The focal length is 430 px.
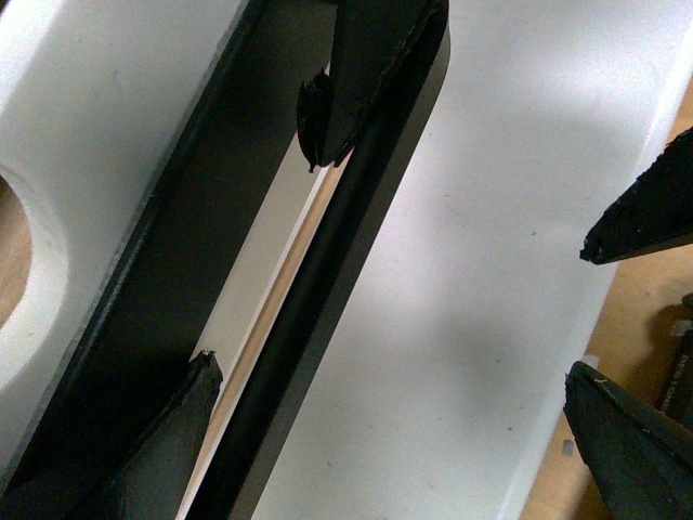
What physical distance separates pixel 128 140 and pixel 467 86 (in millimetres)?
225

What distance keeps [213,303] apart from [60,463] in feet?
0.130

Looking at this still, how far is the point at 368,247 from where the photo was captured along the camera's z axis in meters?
0.088

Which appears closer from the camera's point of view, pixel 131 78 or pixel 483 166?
pixel 131 78

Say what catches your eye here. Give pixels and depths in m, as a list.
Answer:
- drawer (509,272): 0.219 m

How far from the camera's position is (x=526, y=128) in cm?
23.1

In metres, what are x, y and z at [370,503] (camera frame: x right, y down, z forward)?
(0.012, 0.121, 0.219)

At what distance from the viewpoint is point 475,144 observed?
0.238m

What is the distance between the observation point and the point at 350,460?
8.89 inches

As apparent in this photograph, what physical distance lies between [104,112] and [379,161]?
4.6 cm

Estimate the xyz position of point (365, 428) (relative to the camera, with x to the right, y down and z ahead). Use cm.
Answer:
(1.0, 8.5, 22.7)

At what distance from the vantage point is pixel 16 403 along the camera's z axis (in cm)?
6.6

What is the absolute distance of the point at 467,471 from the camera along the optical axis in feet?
0.679

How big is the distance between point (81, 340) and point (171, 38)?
0.162ft

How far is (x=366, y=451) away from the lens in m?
0.224

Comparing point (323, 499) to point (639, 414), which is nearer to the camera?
point (639, 414)

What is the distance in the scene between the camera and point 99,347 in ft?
0.229

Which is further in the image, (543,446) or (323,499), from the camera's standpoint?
(323,499)
